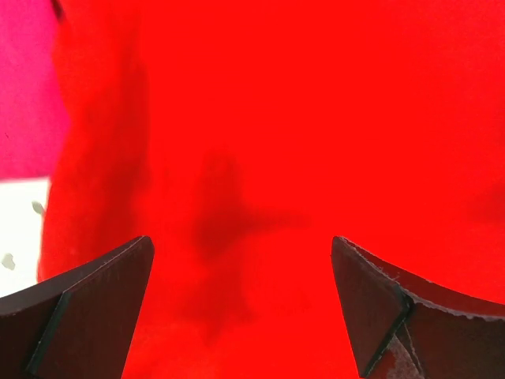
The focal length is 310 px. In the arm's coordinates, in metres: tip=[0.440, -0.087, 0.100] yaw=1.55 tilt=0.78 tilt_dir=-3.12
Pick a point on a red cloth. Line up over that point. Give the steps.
Red cloth: at (248, 132)
Where the gripper would land: (249, 218)
Offset right in the image ≈ -0.001 m
Offset up in the image ≈ 0.062 m
Image right, in the arm's axes = (cos(yaw), sin(yaw)) = (cos(1.55), sin(1.55)) = (0.021, 1.000)
Image up, in the arm's axes = (-sin(yaw), cos(yaw)) = (-1.000, 0.021)
Move = offset right * image right + offset up * image up = -0.001 * (0.021, 1.000) + 0.062 * (-1.000, 0.021) = (-0.062, 0.000) m
Goal = tip + move = (0.440, -0.087) + (-0.062, 0.000) = (0.378, -0.087) m
Length of the move = sqrt((-0.062)^2 + 0.000^2) = 0.062 m
Lined up to begin with (within 0.02 m)? 0.062 >= 0.02, so no
